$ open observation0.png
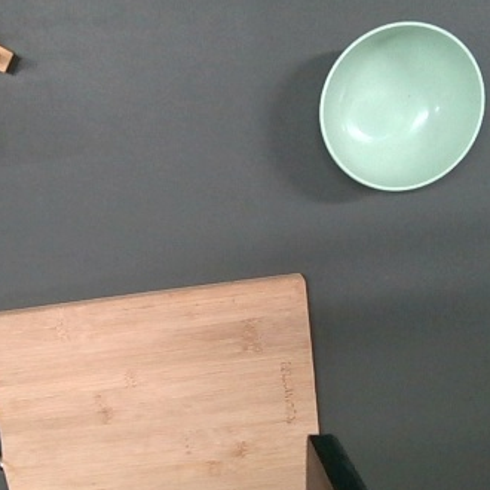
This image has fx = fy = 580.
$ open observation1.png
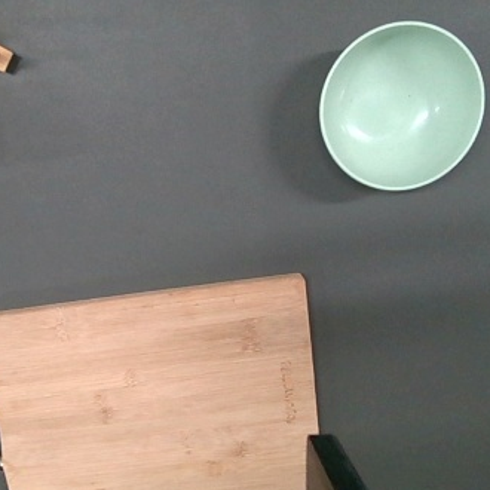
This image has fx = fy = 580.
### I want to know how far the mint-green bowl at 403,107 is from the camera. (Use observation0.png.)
51.3 cm

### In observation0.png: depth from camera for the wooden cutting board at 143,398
58.1 cm

